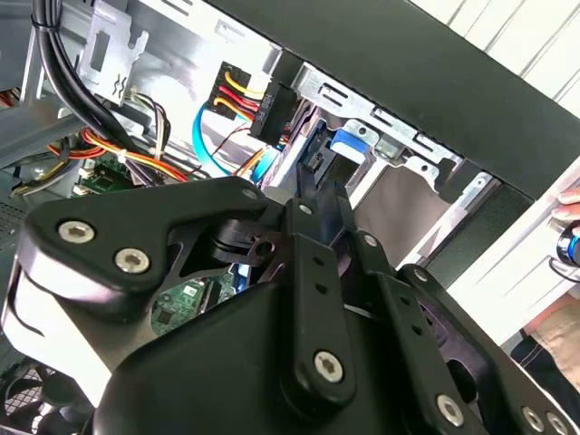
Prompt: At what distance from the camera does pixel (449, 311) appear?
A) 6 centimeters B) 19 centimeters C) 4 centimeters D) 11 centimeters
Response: D

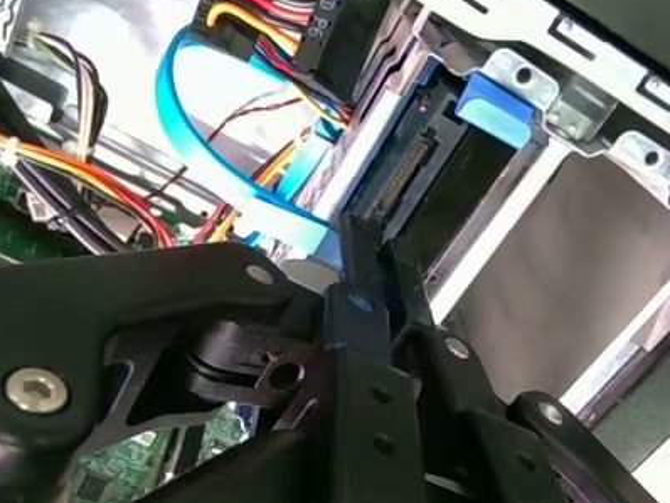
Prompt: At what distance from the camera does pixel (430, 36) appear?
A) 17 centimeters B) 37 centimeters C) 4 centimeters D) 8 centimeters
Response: A

